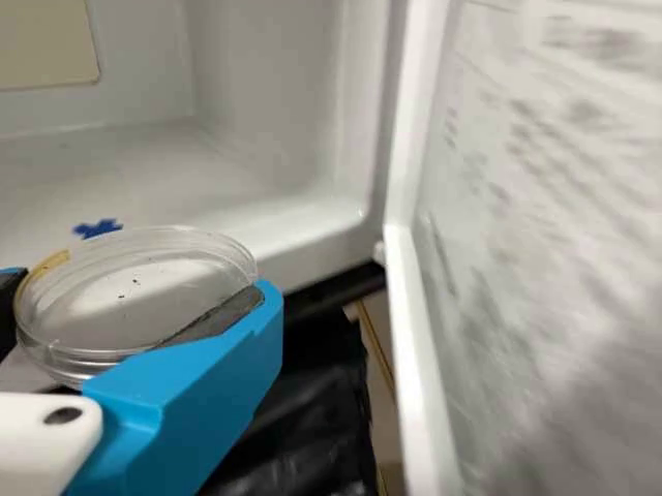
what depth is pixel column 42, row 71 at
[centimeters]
35.7 cm.
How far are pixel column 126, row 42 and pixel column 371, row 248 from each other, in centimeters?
26.4 cm.
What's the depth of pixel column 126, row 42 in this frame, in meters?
0.370 m.
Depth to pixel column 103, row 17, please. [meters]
0.355 m.
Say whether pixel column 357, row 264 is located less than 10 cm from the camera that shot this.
No.
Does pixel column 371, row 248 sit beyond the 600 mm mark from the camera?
No.
